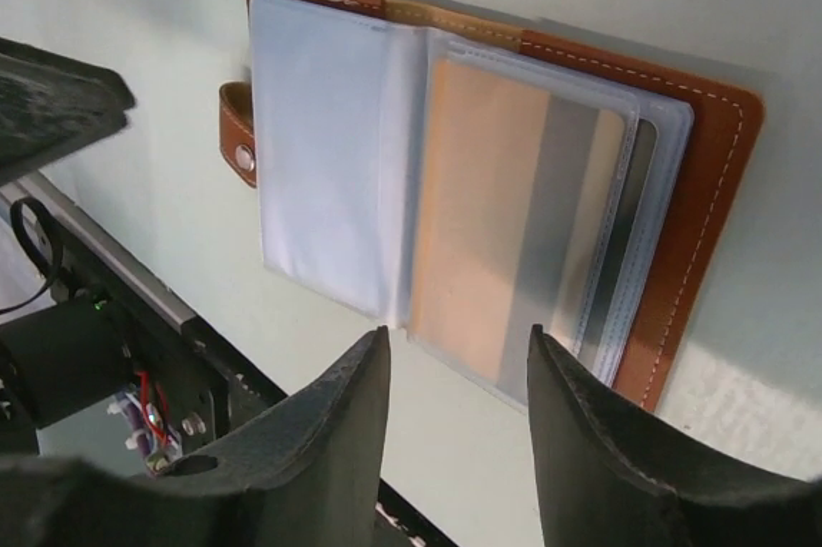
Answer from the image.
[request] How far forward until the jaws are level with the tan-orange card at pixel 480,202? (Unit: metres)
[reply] 0.03 metres
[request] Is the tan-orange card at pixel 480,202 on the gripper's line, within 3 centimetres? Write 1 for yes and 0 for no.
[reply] 1
